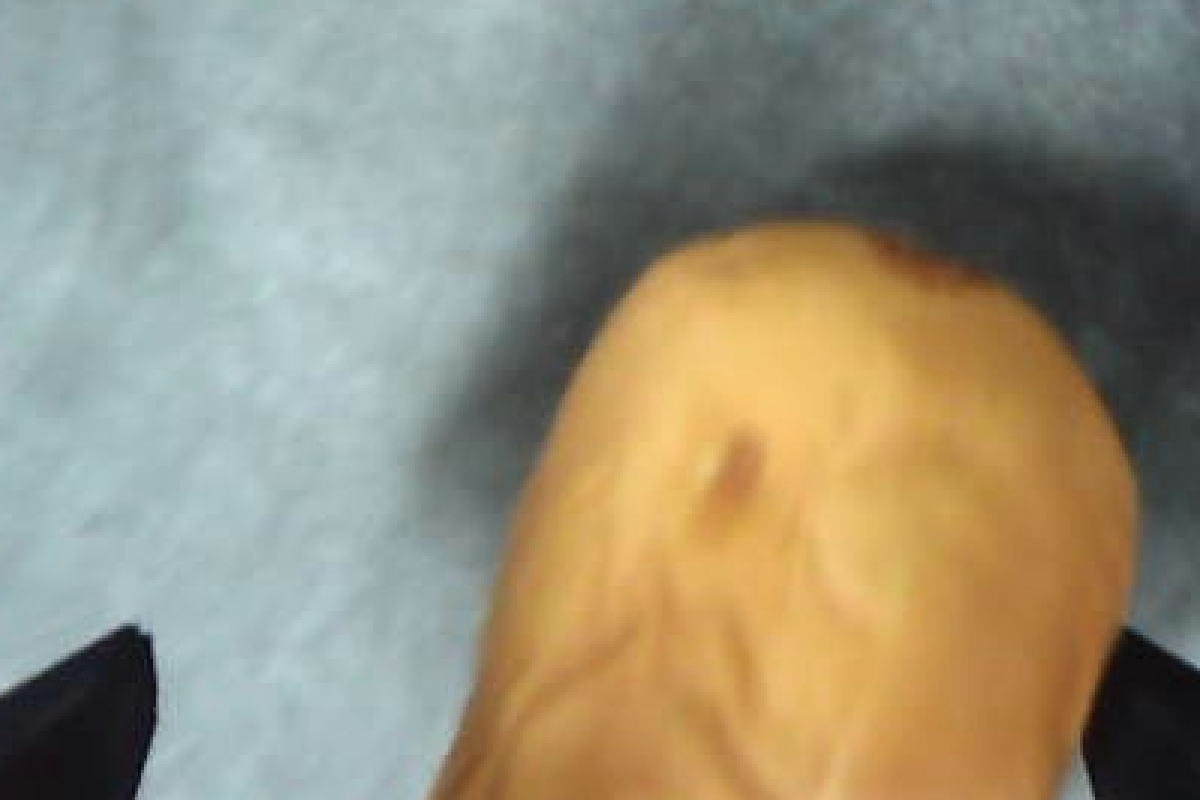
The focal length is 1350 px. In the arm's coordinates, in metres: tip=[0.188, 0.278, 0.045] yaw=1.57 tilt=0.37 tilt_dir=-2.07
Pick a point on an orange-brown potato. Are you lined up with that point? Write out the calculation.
Orange-brown potato: at (813, 587)
Going straight down, the gripper lands at: (624, 667)
Error right in the image ≈ 0.020 m
Error up in the image ≈ 0.017 m
Image right, in the arm's axes = (cos(yaw), sin(yaw)) = (cos(1.57), sin(1.57)) = (0.001, 1.000)
Image up, in the arm's axes = (-sin(yaw), cos(yaw)) = (-1.000, 0.001)
Move = error right × image right + error up × image up = 0.020 × (0.001, 1.000) + 0.017 × (-1.000, 0.001) = (-0.017, 0.020) m
Goal = tip + move = (0.188, 0.278) + (-0.017, 0.020) = (0.171, 0.298) m
Distance to move = √((-0.017)² + 0.020²) = 0.026 m
Lined up (within 0.02 m)? 0.026 ≥ 0.02, so no
